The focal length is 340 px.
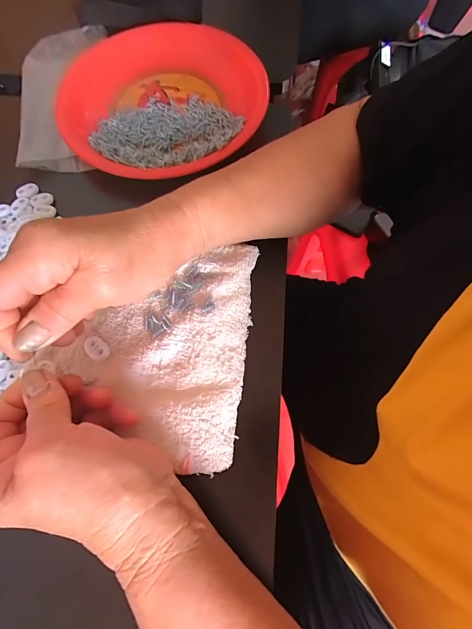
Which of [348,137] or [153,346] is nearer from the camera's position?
[153,346]

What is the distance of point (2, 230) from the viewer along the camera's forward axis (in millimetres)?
324

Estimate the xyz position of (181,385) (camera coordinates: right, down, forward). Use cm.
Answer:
(-4.0, 5.2, 24.6)

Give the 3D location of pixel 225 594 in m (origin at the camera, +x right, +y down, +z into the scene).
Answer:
(-0.005, 0.136, 0.163)

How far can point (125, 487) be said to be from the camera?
16.5 centimetres

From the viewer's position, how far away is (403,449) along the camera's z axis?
198 mm

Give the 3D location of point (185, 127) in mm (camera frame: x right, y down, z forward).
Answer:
(-56, -207, 371)

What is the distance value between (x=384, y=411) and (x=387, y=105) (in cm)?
23.8

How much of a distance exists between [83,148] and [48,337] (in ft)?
0.77

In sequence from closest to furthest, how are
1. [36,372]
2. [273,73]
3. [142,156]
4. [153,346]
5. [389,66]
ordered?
[36,372] < [153,346] < [142,156] < [389,66] < [273,73]

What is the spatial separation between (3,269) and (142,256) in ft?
0.23

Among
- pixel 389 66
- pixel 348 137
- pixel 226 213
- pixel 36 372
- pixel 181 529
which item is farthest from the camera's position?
pixel 389 66

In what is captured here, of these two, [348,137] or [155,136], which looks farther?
[155,136]

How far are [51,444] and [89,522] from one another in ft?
0.14

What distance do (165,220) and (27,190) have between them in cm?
23.4

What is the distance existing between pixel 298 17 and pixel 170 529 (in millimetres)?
1202

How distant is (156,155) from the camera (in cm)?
34.4

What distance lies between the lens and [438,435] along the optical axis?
0.584 ft

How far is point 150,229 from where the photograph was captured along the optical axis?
0.654ft

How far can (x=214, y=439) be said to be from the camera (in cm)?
22.8

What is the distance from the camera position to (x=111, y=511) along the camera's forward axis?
161 mm

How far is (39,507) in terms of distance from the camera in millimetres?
157

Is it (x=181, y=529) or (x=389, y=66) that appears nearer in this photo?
(x=181, y=529)
